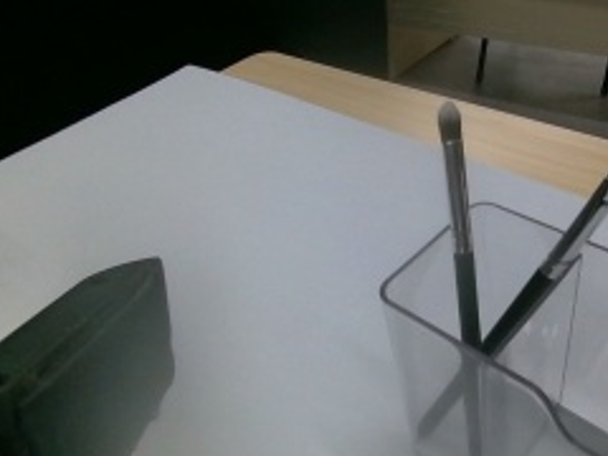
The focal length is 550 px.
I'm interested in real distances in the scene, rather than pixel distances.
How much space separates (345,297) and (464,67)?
1.83 m

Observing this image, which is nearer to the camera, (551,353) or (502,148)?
(551,353)

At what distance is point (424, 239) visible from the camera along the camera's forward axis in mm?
341

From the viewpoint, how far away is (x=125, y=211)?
0.44 meters

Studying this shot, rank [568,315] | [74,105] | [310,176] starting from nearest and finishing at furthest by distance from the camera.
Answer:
[568,315]
[310,176]
[74,105]

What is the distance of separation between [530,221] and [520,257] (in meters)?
0.02

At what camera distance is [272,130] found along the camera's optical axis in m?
0.49

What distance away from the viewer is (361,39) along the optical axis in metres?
1.36

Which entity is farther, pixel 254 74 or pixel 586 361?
pixel 254 74

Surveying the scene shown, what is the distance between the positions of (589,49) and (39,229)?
4.485 ft

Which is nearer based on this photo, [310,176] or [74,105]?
[310,176]

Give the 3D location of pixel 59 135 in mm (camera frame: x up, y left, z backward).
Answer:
(90, 236, -575)

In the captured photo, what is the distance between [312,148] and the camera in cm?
45.4

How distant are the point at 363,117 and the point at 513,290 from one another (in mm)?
337

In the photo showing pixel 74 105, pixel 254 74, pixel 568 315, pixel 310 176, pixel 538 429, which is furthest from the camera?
pixel 74 105

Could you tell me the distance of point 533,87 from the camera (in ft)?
5.83

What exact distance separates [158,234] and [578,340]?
29.8 centimetres

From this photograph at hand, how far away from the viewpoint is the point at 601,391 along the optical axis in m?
0.20

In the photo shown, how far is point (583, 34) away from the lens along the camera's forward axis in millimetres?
1322

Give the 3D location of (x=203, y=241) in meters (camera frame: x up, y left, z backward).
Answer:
(-0.010, 0.067, -0.390)

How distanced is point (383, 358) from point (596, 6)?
133.7 centimetres

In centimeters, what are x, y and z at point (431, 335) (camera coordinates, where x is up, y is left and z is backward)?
(-3.3, -4.0, -16.6)

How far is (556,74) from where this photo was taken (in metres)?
1.80
